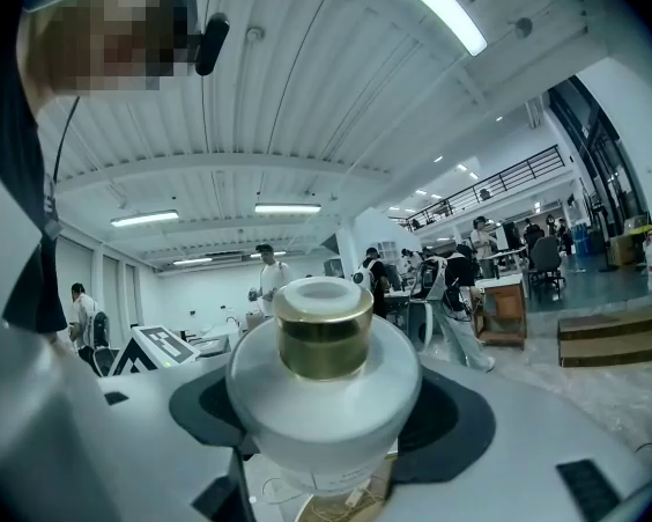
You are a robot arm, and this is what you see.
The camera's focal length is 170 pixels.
delta depth the surface at column 187, row 195 vs the surface at column 372, row 111? Report lengths in feet.
Answer:
2.3 ft
How far does the camera sit from the surface at column 199, row 200? Report lengths in feet.
Answer:
8.4 ft
Depth reading at the surface at column 207, row 183? Report lengths in feet.
Answer:
7.3 ft
